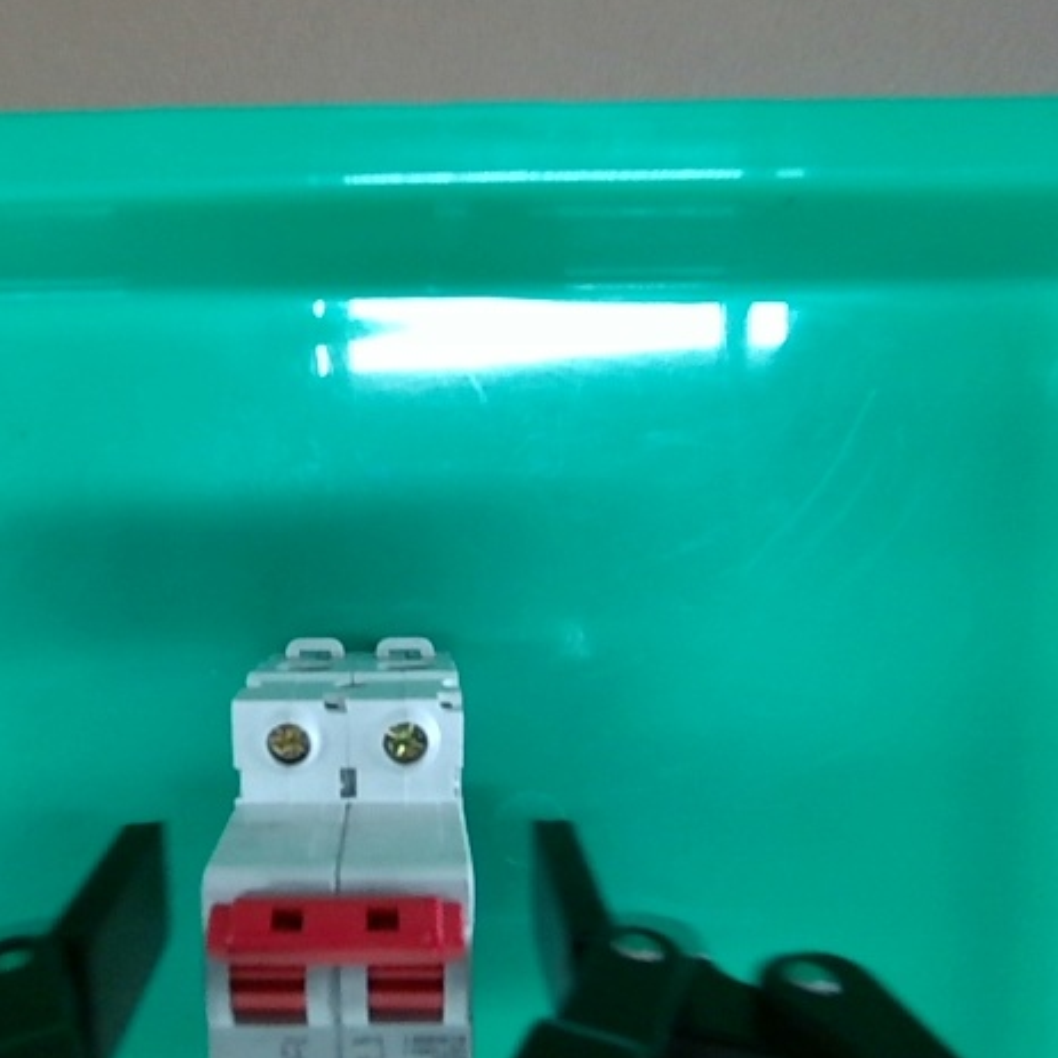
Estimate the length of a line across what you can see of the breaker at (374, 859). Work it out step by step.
Physical size: about 3.6 cm
Edge pixels: (211, 859), (469, 859)
Size in the image = 469 - 211 = 258 px
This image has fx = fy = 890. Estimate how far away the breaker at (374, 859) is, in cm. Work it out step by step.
Depth = focal length * physical size / size in the image = 890 * 3.6 / 258 = 12.4 cm
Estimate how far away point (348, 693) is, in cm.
14.4
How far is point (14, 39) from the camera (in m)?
0.163
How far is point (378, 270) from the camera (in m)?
0.162
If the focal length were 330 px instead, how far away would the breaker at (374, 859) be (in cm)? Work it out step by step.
Depth = focal length * physical size / size in the image = 330 * 3.6 / 258 = 4.6 cm
